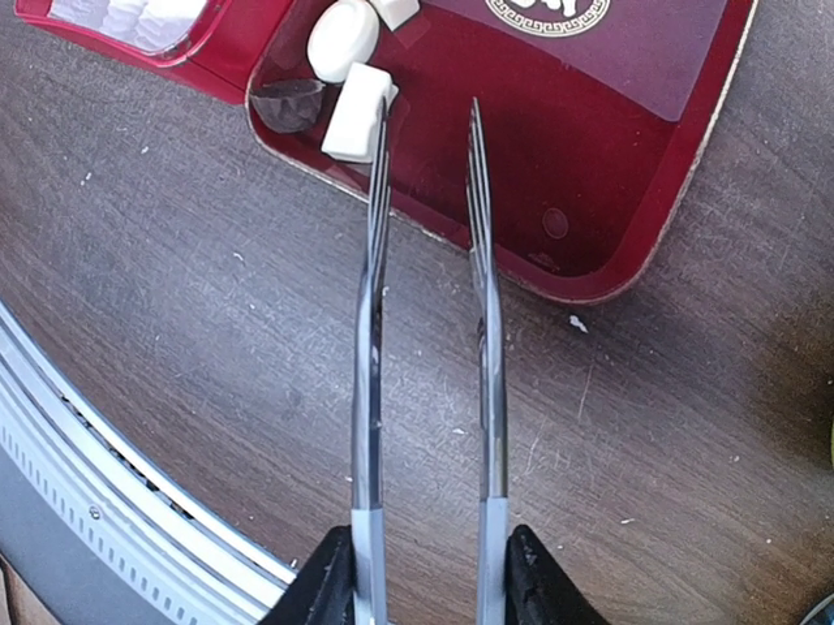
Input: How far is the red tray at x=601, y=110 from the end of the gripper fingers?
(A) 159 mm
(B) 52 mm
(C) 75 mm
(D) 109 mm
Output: (A)
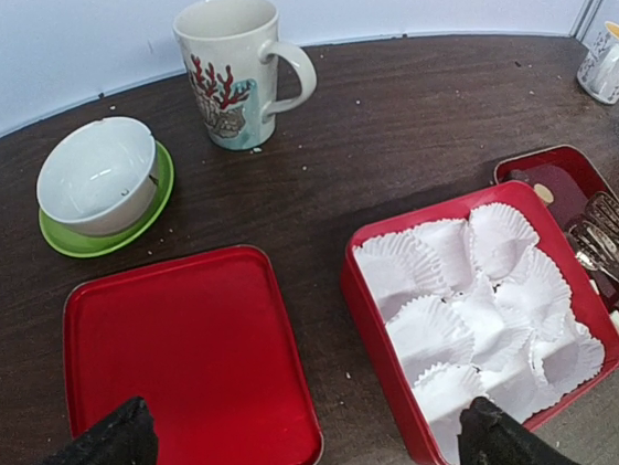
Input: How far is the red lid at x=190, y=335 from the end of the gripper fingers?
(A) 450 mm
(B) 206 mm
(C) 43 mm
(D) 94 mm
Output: (B)
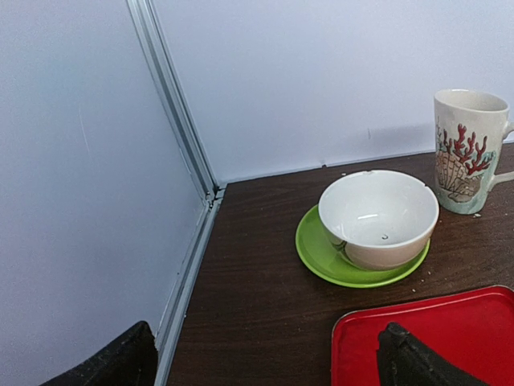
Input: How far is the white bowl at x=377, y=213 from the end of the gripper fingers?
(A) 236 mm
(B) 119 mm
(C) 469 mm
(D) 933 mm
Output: (A)
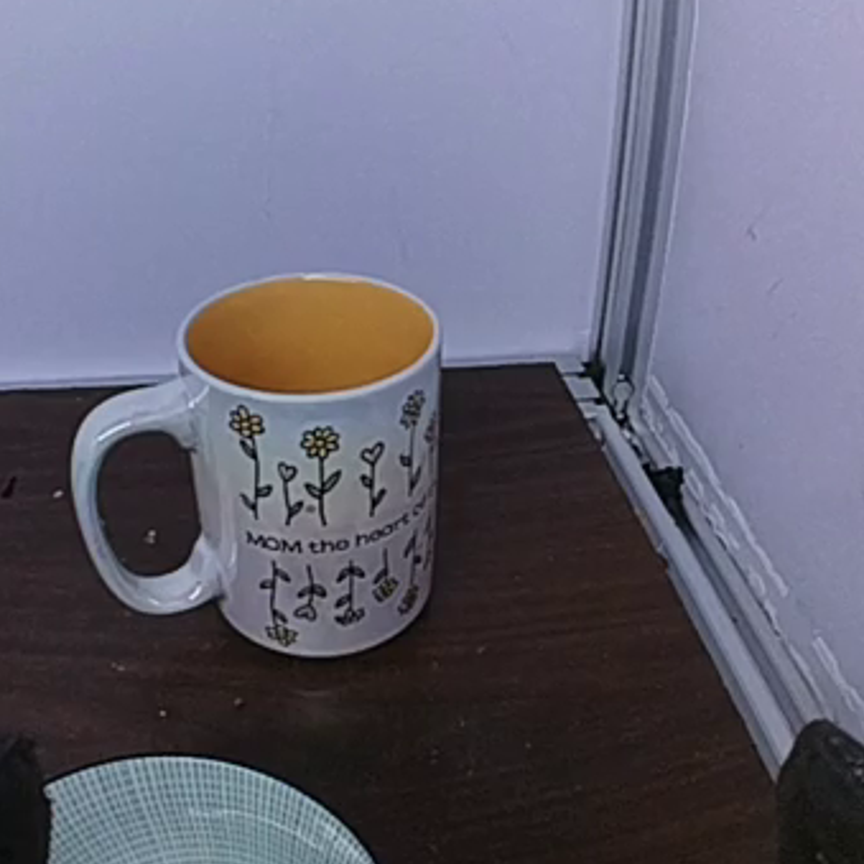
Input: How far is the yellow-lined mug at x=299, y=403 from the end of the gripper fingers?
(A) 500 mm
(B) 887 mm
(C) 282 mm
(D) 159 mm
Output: (D)
